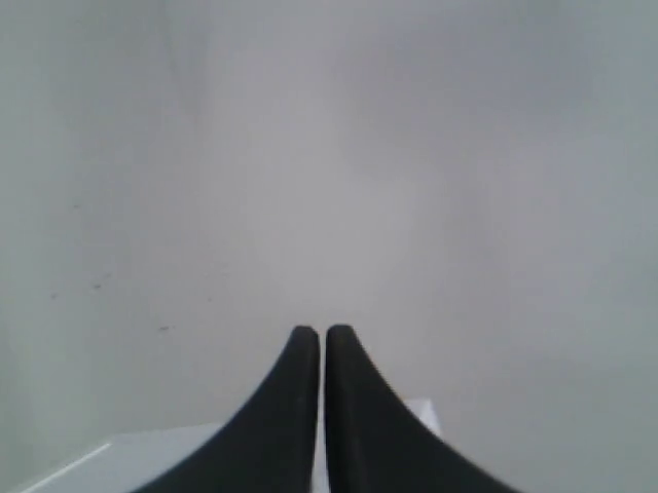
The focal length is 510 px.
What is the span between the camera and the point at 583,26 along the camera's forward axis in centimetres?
53.0

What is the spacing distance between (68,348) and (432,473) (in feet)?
2.121

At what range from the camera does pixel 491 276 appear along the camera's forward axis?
54.4 centimetres

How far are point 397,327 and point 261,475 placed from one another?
51.1 cm

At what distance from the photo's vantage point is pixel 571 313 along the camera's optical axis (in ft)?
1.754

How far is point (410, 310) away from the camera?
55.7 centimetres

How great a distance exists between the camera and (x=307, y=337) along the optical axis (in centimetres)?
10.7

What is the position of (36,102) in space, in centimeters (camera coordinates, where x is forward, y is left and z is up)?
(61.5, 34.9, 15.0)

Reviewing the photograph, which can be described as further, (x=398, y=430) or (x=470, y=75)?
(x=470, y=75)

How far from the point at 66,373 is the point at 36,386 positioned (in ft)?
0.139

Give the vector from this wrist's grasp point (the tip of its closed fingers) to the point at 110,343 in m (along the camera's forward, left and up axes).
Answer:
(0.484, 0.256, -0.106)

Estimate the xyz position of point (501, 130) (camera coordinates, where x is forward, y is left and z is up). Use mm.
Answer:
(542, -185, 102)

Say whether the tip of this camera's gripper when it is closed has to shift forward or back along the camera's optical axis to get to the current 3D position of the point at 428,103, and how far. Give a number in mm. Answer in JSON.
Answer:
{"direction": "forward", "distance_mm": 433}

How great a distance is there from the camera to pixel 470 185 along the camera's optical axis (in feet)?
1.793

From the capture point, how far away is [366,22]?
56.1 centimetres

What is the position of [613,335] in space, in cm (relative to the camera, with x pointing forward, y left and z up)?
(53.0, -29.6, -11.2)

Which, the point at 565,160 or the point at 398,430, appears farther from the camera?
the point at 565,160

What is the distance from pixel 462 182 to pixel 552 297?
153 mm

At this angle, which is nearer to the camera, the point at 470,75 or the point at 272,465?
the point at 272,465

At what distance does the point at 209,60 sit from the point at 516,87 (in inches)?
13.45

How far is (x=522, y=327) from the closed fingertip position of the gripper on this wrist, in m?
0.475

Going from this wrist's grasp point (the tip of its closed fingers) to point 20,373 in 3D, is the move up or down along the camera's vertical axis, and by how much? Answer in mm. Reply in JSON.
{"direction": "down", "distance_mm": 146}

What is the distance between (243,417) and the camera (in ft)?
0.252

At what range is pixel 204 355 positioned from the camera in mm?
588

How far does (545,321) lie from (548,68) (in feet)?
0.875
